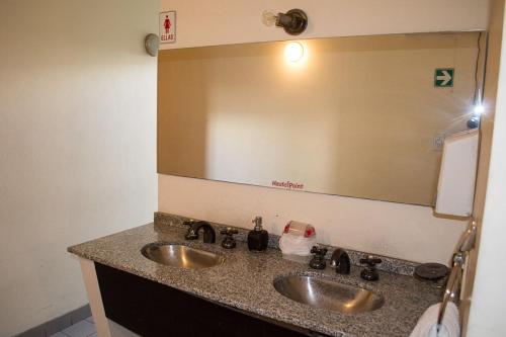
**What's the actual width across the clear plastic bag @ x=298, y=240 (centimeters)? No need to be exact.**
That'd be about 17 centimeters.

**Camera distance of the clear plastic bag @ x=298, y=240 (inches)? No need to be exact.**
That's 86 inches.

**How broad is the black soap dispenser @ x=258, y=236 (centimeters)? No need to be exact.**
9 centimeters, roughly.

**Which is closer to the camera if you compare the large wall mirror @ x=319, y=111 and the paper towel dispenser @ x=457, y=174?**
Should be the paper towel dispenser.

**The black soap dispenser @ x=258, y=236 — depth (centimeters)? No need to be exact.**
225 centimeters.

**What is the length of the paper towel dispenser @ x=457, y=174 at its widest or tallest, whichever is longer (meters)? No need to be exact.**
Maybe 0.31 meters.

